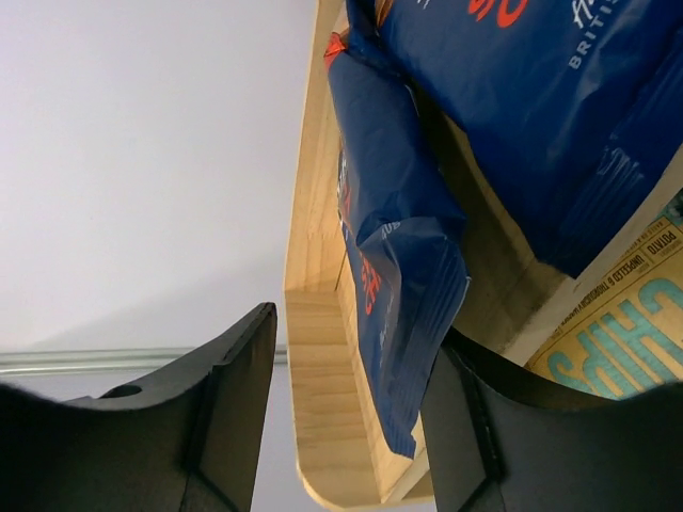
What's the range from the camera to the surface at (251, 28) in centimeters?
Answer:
36.9 centimeters.
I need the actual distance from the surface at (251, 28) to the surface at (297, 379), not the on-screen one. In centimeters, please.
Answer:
30.7 centimeters.
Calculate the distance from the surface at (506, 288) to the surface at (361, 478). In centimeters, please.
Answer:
20.1 centimeters.
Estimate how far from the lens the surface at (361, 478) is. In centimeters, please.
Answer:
28.2 centimeters.
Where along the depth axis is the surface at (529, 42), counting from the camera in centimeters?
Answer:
9.8 centimeters.
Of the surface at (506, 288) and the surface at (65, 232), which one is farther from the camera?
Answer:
The surface at (65, 232).
